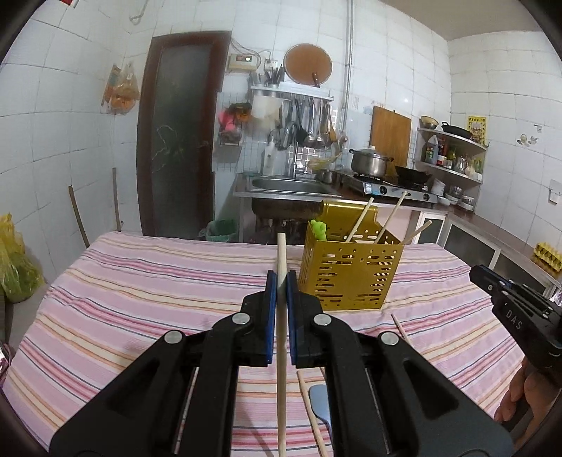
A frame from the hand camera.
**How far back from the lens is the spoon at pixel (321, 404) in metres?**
0.18 meters

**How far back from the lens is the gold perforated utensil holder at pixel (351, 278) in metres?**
0.32 meters

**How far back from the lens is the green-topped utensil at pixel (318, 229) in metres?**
0.29 meters

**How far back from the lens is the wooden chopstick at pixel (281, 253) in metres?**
0.14 meters

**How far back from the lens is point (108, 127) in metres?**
1.15 meters

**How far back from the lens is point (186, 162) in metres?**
1.48 meters

